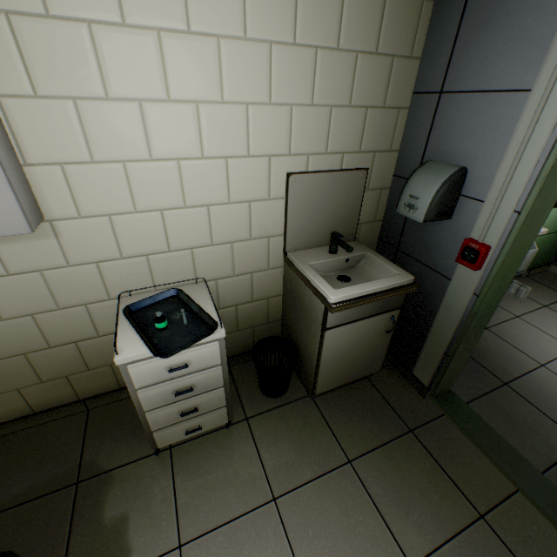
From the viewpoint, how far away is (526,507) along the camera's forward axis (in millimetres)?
1539

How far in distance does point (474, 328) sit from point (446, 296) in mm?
258

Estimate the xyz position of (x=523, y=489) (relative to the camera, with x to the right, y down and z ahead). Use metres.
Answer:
(1.40, 1.20, 1.59)

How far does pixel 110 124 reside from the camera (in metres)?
1.24

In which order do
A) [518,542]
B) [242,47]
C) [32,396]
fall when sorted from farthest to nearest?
[32,396], [518,542], [242,47]

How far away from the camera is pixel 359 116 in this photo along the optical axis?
5.50 ft

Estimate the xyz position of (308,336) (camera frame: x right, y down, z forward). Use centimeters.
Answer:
(20, 38, 184)

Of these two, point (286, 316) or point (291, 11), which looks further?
point (286, 316)

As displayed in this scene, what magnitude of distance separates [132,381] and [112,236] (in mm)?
752

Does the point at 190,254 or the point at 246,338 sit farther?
the point at 246,338

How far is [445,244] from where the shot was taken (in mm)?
1722

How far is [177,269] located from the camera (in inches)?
67.2

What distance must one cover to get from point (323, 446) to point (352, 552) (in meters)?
0.50

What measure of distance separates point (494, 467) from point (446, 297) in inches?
42.3

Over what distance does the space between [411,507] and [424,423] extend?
1.83 feet

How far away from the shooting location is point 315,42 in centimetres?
139

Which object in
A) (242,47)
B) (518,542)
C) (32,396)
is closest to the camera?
(242,47)

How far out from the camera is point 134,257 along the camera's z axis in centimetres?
157

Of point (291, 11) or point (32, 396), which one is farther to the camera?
point (32, 396)

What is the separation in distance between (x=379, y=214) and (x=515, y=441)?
178cm

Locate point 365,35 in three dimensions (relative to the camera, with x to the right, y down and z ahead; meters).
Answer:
(0.46, -1.28, 1.47)

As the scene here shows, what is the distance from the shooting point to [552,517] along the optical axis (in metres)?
1.48

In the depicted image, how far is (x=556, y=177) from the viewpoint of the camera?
4.15 ft
